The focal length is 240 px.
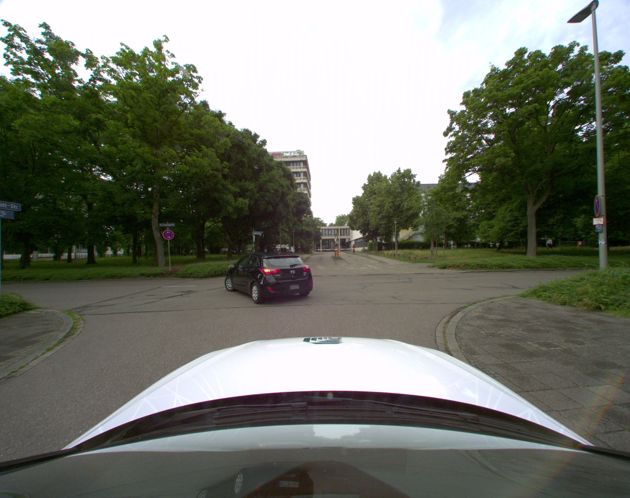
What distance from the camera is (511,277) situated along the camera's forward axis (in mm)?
11163

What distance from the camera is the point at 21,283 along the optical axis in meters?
14.2

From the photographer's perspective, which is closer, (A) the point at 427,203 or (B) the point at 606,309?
(B) the point at 606,309

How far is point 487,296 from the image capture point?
7.25 meters

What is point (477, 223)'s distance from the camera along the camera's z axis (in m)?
30.0

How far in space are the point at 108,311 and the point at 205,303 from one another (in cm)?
243

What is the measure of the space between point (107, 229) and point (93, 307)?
608 inches

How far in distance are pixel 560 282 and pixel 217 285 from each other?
12.1 metres

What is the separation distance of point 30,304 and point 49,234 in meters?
25.7

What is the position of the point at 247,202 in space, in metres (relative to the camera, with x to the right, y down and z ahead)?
(-5.46, -3.40, 17.86)

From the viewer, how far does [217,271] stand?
47.2 feet

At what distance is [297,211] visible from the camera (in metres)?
27.7

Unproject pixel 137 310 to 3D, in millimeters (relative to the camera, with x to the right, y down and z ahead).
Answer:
(-4989, 1697, 6460)

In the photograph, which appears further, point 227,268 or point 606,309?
point 227,268

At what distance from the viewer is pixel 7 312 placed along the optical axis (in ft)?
19.9

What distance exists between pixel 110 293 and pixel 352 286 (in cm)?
947

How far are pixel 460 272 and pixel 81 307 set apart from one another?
1745 centimetres

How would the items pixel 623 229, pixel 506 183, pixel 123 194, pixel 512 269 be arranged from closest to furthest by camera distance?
1. pixel 512 269
2. pixel 506 183
3. pixel 123 194
4. pixel 623 229

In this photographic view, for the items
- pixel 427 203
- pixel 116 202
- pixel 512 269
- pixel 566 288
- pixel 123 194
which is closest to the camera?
pixel 566 288

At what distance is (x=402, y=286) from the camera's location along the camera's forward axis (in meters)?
9.30

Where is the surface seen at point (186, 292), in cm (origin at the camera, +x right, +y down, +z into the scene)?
(-523, 174, 929)

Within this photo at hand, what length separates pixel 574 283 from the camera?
20.5 feet
